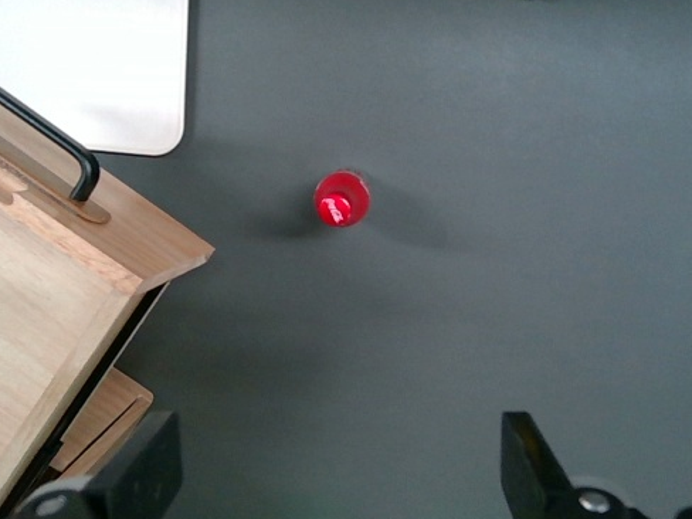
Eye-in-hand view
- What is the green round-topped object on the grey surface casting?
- It's red, not green, and it casts shadows.
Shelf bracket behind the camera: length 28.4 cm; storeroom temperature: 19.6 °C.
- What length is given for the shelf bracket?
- The shelf bracket's length is given as 28.4 cm.
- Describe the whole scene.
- A red object with a round cap and white lettering on top sits on a plain dark grey surface. On the left is a light wooden piece of furniture with a black bar handle, and a white panel with rounded corners is in the top left corner. Two black gripper fingers show at the bottom edge.
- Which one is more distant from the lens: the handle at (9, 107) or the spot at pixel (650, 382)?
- The spot at pixel (650, 382).
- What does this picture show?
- It shows a gripper's view of a grey surface with a small red capped object, a light wooden unit with a black handle and part of a white panel.
